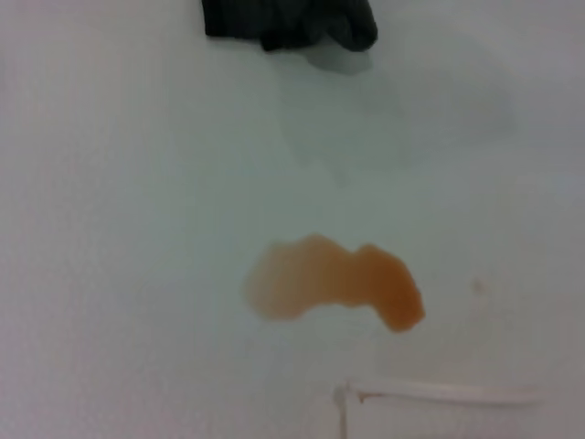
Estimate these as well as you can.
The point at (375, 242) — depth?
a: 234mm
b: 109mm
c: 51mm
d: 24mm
a

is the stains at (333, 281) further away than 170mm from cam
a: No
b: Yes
b

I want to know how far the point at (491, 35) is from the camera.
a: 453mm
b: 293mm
b

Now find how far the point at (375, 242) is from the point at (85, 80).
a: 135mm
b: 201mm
a

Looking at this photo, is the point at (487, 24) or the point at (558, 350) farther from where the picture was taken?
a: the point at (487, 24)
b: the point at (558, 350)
a

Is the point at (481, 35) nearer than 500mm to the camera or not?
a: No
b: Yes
b

